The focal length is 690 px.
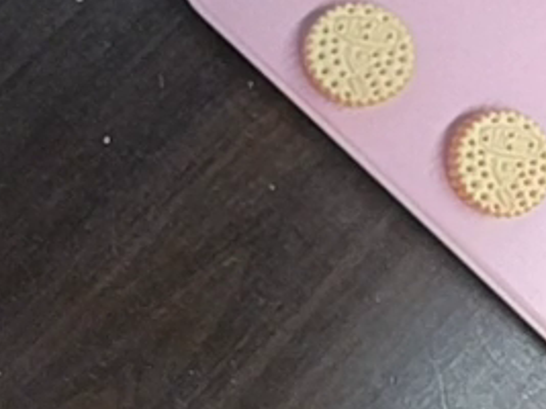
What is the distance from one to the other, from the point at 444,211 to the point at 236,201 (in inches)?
3.61

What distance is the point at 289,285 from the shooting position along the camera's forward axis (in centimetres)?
29.7

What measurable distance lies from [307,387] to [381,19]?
0.540 ft

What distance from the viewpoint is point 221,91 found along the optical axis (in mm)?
302

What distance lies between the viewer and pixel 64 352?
29.2cm

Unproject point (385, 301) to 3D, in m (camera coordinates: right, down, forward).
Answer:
(0.049, 0.043, 0.298)

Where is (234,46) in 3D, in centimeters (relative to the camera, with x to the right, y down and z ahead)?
(-1.8, -7.0, 30.2)

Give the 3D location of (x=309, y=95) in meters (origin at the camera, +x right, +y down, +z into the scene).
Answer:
(0.016, -0.048, 0.297)

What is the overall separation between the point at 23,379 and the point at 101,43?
0.507 feet

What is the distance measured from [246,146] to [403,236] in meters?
0.080

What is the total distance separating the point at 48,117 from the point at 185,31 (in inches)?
2.88

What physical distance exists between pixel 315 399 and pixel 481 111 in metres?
0.148

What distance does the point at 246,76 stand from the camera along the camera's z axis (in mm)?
302

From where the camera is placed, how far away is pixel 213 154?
0.984 feet

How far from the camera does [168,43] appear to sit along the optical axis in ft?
0.991

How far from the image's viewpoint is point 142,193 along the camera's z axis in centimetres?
29.8

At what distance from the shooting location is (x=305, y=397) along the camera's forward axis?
0.965 feet

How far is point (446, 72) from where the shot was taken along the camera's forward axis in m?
0.301
